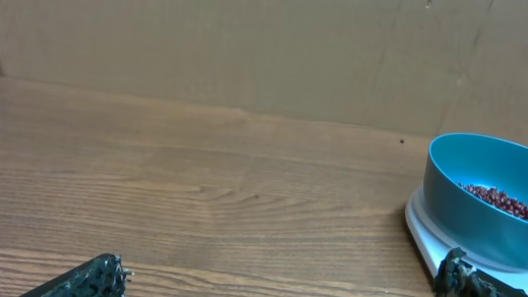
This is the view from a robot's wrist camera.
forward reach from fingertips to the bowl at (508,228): 13.9 centimetres
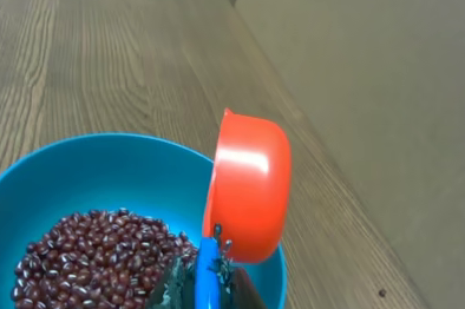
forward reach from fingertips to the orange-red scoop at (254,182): 5.1 centimetres
